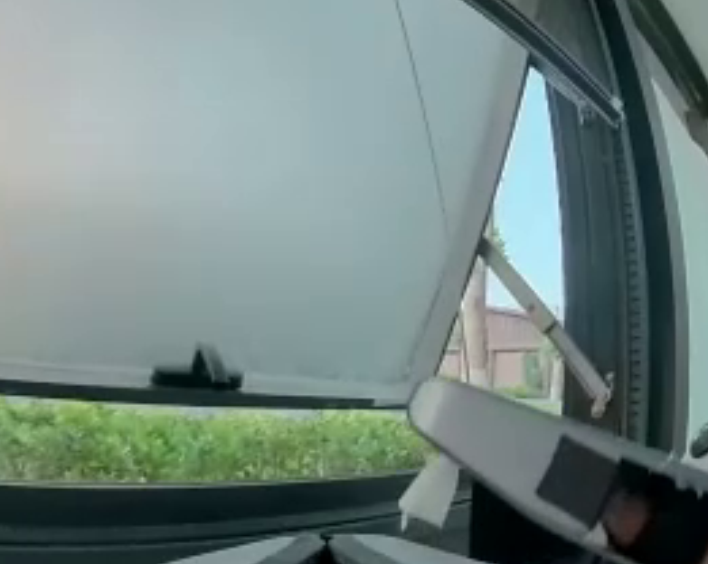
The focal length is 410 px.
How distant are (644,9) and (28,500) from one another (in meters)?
1.969

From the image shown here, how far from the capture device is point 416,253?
2.126 feet

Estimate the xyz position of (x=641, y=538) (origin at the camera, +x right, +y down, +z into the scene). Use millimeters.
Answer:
(77, 64, 84)

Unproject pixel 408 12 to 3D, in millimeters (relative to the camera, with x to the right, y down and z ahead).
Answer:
(82, -393, 554)

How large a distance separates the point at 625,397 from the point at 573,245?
22.1cm

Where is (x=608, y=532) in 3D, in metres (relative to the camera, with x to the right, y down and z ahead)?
(0.069, 0.064, 0.088)

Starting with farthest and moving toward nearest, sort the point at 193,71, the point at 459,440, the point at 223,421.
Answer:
1. the point at 223,421
2. the point at 193,71
3. the point at 459,440

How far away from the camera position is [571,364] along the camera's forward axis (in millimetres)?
499

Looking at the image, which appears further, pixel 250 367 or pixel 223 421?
pixel 223 421

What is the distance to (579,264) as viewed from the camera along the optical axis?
538mm

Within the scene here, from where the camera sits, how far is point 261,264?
52.3cm

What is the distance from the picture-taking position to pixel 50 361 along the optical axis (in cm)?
40.2

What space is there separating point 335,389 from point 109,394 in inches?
12.51

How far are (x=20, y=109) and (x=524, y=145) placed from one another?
68.9 centimetres

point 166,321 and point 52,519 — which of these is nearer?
point 52,519

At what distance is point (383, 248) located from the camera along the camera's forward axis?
61.5 cm

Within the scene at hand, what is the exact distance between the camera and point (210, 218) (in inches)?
18.84

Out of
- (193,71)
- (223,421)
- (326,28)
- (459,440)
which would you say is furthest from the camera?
(223,421)

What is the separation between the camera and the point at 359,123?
0.554m

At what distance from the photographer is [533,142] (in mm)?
636

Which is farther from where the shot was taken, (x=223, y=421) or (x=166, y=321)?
(x=223, y=421)

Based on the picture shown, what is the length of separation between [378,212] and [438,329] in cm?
22.3

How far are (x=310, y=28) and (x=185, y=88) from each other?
17.9 cm
